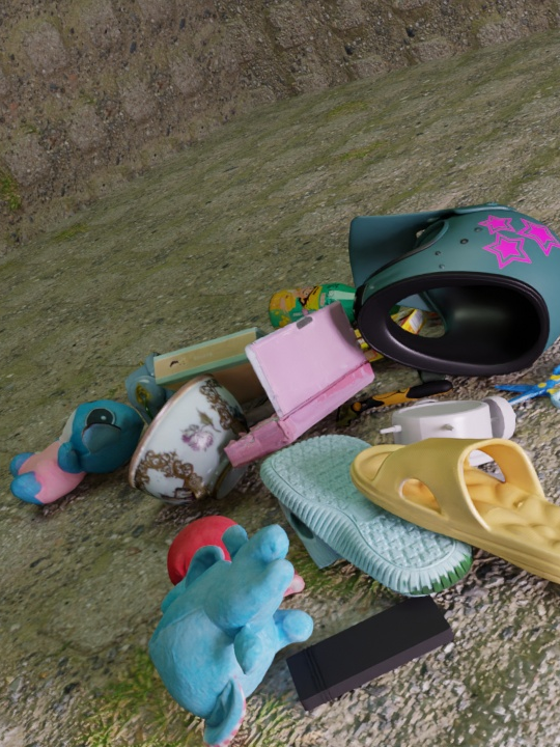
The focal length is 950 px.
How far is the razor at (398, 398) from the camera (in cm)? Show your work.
Edge pixels: (337, 419), (450, 380)
Real size across the view ≈ 14.3 cm
Size in pixels = sqrt((450 - 337)^2 + (419 - 380)^2) = 120 px
Depth = focal length * real size / size in pixels = 950 * 14.3 / 120 = 113.2 cm
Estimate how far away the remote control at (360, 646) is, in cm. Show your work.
Edge pixels: (294, 685), (443, 614)
Real size across the view ≈ 13.5 cm
Size in pixels = sqrt((443 - 294)^2 + (685 - 614)^2) = 165 px
Depth = focal length * real size / size in pixels = 950 * 13.5 / 165 = 77.7 cm
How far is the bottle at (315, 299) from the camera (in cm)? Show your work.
Edge pixels: (268, 308), (355, 299)
Real size across the view ≈ 12.9 cm
Size in pixels = sqrt((355 - 268)^2 + (308 - 299)^2) = 87 px
Depth = focal length * real size / size in pixels = 950 * 12.9 / 87 = 140.9 cm
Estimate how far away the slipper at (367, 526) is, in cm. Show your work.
Edge pixels: (287, 447), (433, 594)
Real size across the view ≈ 19.5 cm
Size in pixels = sqrt((433 - 287)^2 + (594 - 447)^2) = 207 px
Depth = focal length * real size / size in pixels = 950 * 19.5 / 207 = 89.5 cm
